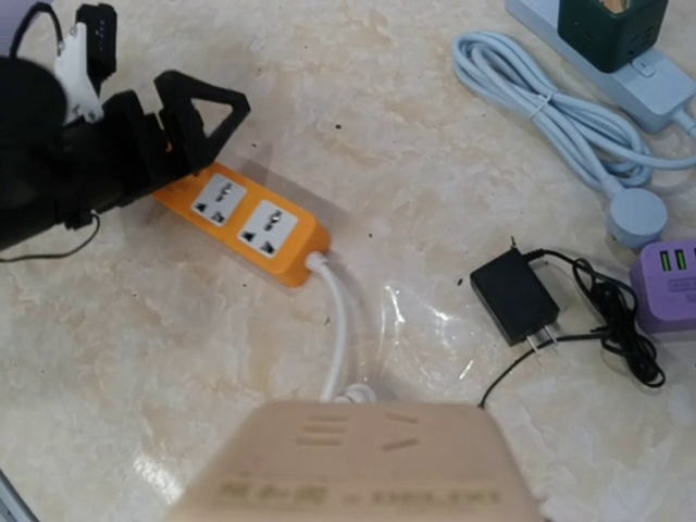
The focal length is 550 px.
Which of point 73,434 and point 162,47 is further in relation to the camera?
point 162,47

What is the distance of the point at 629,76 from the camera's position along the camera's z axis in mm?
353

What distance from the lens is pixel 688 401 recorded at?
0.297 metres

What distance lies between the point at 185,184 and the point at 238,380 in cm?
15.2

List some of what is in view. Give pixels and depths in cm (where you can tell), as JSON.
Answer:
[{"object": "beige plug block", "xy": [358, 458]}, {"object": "black adapter", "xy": [511, 299], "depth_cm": 32.5}, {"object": "purple charger cube", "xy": [669, 283], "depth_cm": 29.7}, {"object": "orange socket strip", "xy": [244, 216], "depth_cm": 38.7}]

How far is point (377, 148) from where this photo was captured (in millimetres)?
418

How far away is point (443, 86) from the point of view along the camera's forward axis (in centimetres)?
42.3

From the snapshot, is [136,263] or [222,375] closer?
[222,375]

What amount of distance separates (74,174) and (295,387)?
198 mm

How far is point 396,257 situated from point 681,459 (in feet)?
0.732

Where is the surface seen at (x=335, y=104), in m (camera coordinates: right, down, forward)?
(-0.006, -0.127, 0.444)

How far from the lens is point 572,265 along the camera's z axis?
33.1 centimetres

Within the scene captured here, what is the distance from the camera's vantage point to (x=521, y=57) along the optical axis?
393mm

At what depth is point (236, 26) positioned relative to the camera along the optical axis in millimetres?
512

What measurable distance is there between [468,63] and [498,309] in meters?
0.188

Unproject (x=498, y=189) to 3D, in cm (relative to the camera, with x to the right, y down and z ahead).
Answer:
(10.9, -5.0, 38.0)

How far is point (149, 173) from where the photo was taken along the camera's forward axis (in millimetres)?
341

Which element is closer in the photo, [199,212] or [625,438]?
[625,438]
